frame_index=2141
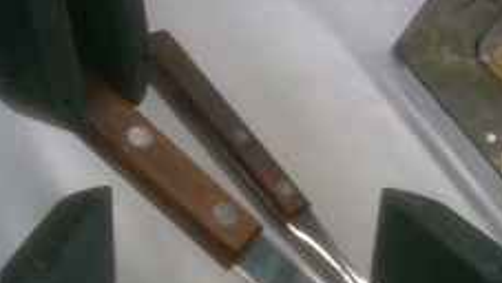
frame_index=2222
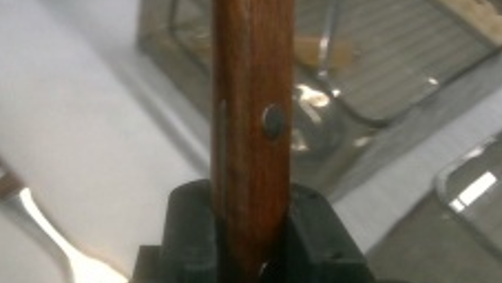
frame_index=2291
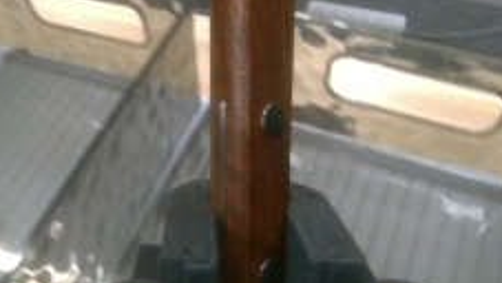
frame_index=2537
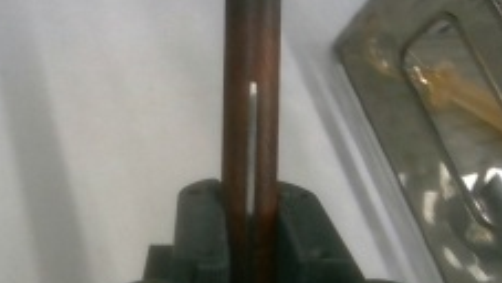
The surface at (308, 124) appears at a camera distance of 22.2 centimeters.
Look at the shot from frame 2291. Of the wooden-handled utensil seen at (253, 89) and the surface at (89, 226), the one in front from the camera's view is the wooden-handled utensil seen at (253, 89).
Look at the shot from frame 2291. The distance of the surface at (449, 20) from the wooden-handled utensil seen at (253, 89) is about 151.5 centimeters.
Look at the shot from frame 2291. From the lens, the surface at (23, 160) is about 27.6 centimeters away.
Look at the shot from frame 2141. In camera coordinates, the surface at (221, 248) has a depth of 10.7 centimeters.
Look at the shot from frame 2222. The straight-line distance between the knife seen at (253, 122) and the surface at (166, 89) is 20.1 centimeters.
